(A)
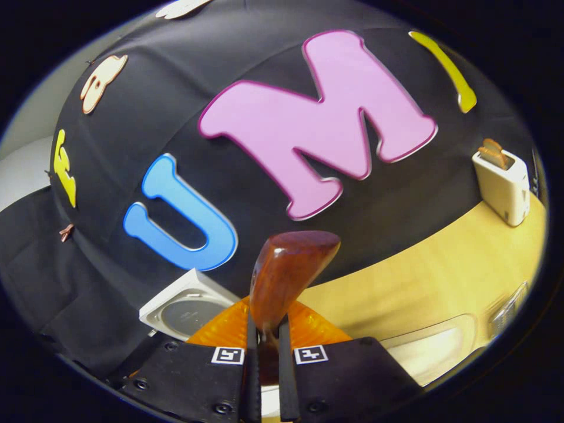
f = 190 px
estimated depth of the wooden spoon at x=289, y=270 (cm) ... 7.2
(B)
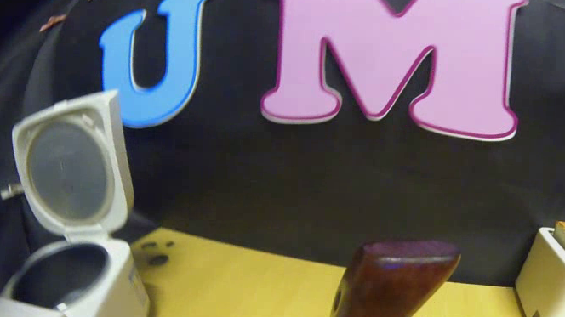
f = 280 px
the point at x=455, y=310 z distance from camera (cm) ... 32.6
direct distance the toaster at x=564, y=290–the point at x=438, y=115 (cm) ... 35.3
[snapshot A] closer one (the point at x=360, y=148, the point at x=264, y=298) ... point at x=264, y=298
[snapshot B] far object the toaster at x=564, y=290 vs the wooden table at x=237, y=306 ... wooden table
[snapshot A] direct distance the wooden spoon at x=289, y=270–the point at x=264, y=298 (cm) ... 2.4
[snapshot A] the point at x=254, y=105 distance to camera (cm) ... 25.1
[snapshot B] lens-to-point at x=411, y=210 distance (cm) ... 39.7
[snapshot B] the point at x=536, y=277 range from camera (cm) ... 27.5
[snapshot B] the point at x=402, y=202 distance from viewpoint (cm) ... 39.6
